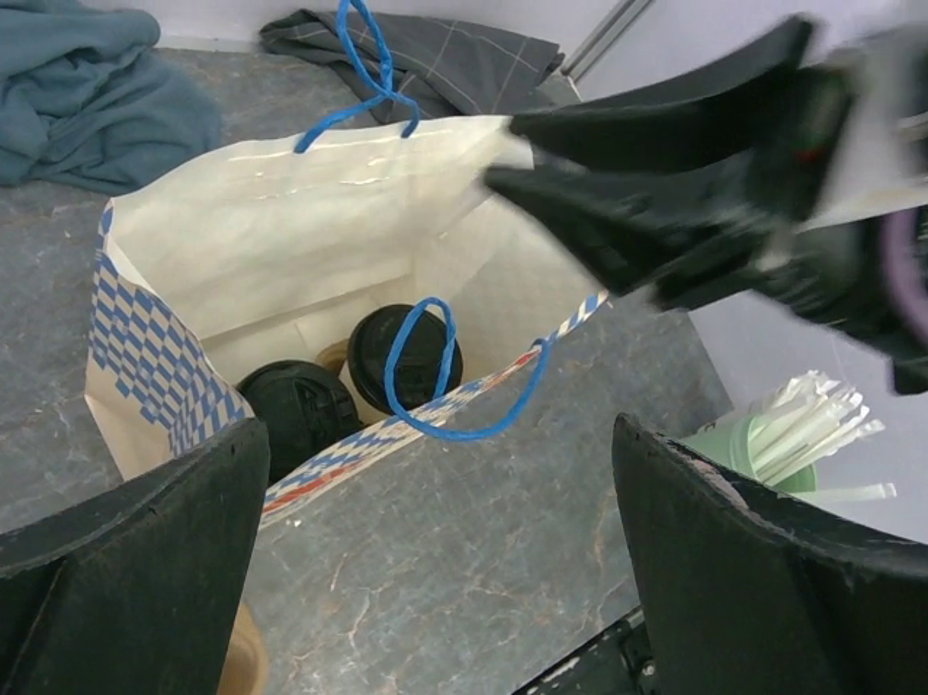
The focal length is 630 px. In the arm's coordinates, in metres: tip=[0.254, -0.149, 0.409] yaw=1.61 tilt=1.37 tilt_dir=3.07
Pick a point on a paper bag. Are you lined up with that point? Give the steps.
Paper bag: at (275, 240)
Spot straight below the gripper: (191, 589)
Error right in the image ≈ -0.004 m
Error up in the image ≈ 0.203 m
Image right, in the arm's axes = (cos(yaw), sin(yaw)) = (cos(1.61), sin(1.61)) = (-0.039, 0.999)
Image up, in the arm's axes = (-sin(yaw), cos(yaw)) = (-0.999, -0.039)
Move = error right × image right + error up × image up = -0.004 × (-0.039, 0.999) + 0.203 × (-0.999, -0.039) = (-0.203, -0.012) m
Goal = tip + move = (0.254, -0.149) + (-0.203, -0.012) = (0.051, -0.161) m
Length of the move = √((-0.203)² + (-0.012)²) = 0.203 m
Lined up (within 0.02 m)? 0.203 ≥ 0.02, so no
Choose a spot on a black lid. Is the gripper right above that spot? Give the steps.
Black lid: at (378, 330)
Spot straight below the gripper: (191, 589)
Error right in the image ≈ 0.084 m
Error up in the image ≈ 0.172 m
Image right, in the arm's axes = (cos(yaw), sin(yaw)) = (cos(1.61), sin(1.61)) = (-0.039, 0.999)
Image up, in the arm's axes = (-sin(yaw), cos(yaw)) = (-0.999, -0.039)
Move = error right × image right + error up × image up = 0.084 × (-0.039, 0.999) + 0.172 × (-0.999, -0.039) = (-0.175, 0.077) m
Goal = tip + move = (0.254, -0.149) + (-0.175, 0.077) = (0.079, -0.072) m
Length of the move = √((-0.175)² + 0.077²) = 0.191 m
Lined up (within 0.02 m)? 0.191 ≥ 0.02, so no
